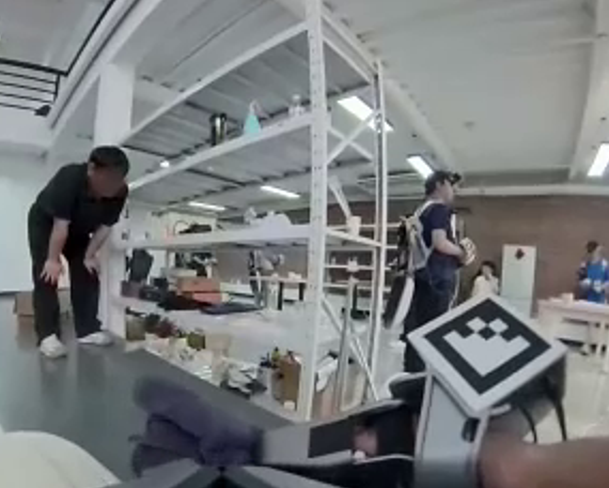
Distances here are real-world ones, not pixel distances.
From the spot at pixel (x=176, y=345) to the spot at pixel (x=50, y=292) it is 0.99 m.
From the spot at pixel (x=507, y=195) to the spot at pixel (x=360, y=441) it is 6.76 m.
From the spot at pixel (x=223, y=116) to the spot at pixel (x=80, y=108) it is 2.58 m.
